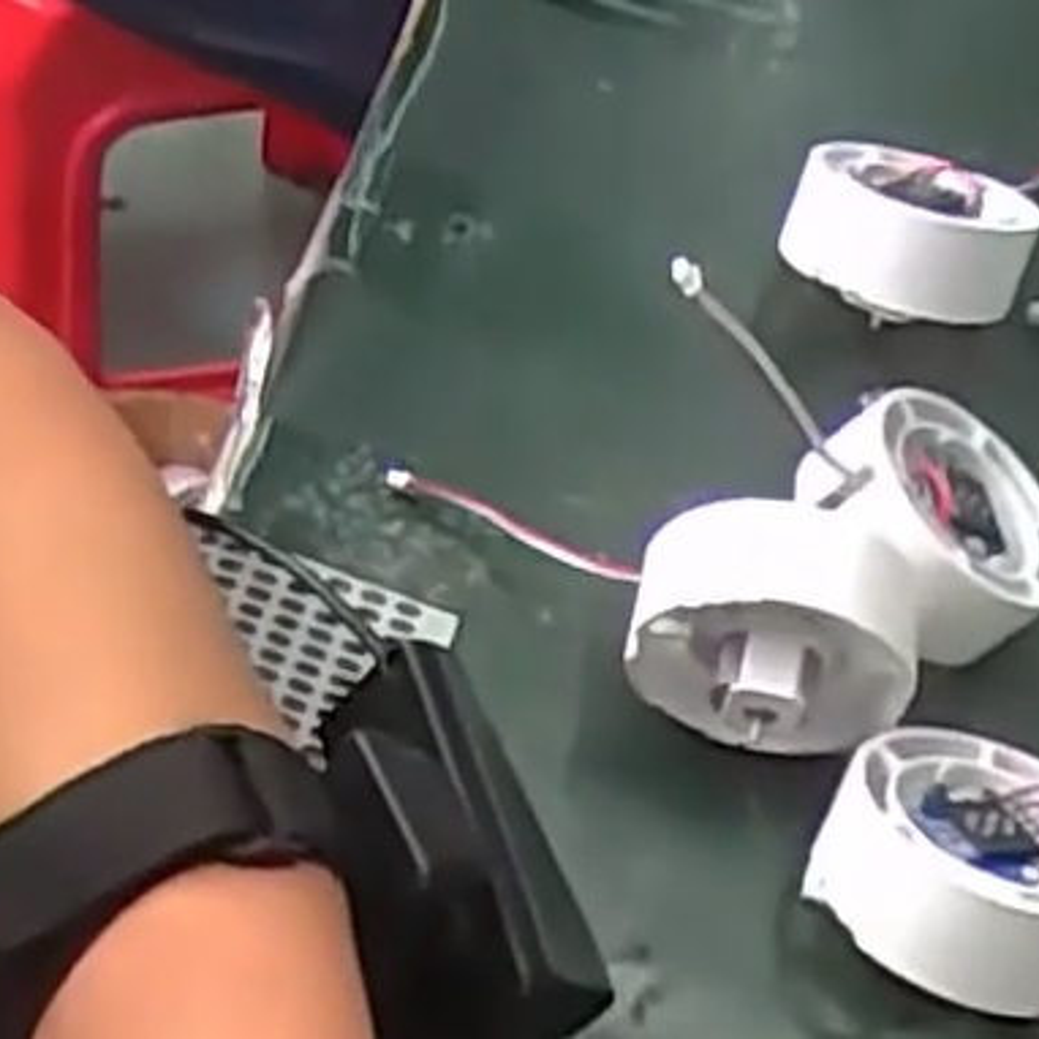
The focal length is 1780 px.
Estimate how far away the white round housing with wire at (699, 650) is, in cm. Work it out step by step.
Endpoints: (407, 495), (886, 538)
Physical size ≈ 9.7 cm
Apparent size = √((886 - 407)² + (538 - 495)²) = 481 px
Depth = focal length × physical size / apparent size = 1780 × 9.7 / 481 = 35.9 cm
